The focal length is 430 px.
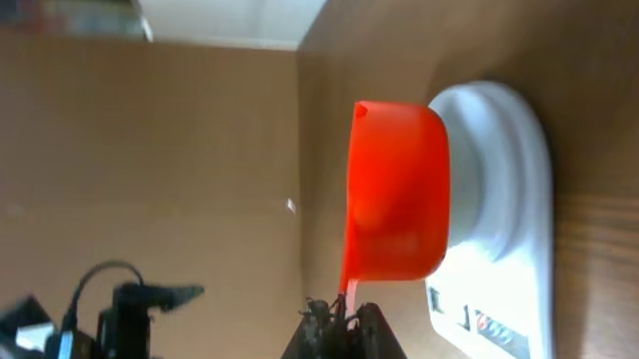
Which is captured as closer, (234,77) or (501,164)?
(501,164)

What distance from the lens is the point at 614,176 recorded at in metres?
0.233

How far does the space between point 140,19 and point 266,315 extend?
0.774 metres

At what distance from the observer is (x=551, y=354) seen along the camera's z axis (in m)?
0.274

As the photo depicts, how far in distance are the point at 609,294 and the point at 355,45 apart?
21.04 inches

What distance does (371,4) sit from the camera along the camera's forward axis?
61.1 centimetres

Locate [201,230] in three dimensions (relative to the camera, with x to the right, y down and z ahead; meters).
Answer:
(-0.289, 0.126, 1.097)

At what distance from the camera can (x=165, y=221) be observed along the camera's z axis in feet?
3.540

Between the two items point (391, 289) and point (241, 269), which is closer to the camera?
point (391, 289)

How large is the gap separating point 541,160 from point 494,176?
3.1cm

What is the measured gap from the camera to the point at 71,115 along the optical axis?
1.040 meters

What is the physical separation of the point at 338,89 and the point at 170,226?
0.566m

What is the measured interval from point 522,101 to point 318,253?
72.0 centimetres

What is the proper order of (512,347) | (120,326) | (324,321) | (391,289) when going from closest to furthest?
(324,321)
(512,347)
(120,326)
(391,289)

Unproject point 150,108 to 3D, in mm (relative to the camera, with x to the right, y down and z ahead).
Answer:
(-407, -174, 1075)

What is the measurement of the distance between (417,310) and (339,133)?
1.257 ft

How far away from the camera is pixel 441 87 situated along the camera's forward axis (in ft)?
1.389

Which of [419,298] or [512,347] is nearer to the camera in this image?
[512,347]

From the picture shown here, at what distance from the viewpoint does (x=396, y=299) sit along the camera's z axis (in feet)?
1.784

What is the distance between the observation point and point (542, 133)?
278 millimetres

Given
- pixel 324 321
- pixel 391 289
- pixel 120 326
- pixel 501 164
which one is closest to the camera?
pixel 324 321

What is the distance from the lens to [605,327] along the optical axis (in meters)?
0.242

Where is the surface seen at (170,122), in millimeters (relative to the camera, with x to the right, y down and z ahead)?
(-362, -140, 1084)
